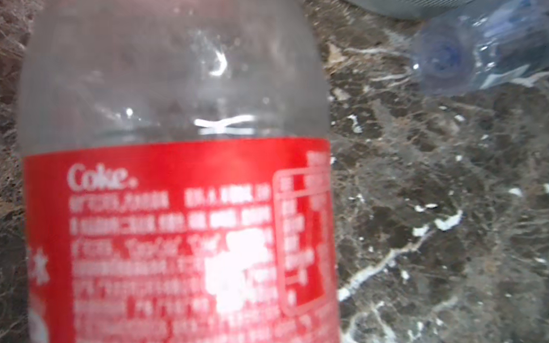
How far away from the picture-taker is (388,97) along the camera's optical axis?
277 mm

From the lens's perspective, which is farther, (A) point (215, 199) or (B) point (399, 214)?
(B) point (399, 214)

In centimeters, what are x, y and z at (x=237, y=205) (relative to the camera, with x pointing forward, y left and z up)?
(5.9, 0.6, -0.5)

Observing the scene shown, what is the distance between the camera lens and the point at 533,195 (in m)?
0.293

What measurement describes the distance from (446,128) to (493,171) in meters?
0.038

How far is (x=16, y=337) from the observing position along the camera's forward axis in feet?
0.515

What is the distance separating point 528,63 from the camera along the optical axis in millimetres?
263

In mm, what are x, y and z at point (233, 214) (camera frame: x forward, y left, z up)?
(58, 7, -6)

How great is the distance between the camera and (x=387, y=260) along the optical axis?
239 millimetres

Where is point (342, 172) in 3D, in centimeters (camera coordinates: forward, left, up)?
(24.7, -3.8, 0.0)

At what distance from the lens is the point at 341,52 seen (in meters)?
0.275

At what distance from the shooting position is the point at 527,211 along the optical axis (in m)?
0.287

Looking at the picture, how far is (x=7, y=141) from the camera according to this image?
177mm

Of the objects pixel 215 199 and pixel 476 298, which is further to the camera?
pixel 476 298

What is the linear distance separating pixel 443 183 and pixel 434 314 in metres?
0.076

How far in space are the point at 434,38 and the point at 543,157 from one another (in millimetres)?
119

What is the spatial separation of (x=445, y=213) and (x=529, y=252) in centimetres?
5.6

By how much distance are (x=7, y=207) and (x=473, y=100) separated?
307 millimetres

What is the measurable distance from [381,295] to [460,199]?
0.084 meters

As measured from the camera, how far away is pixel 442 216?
0.262 meters
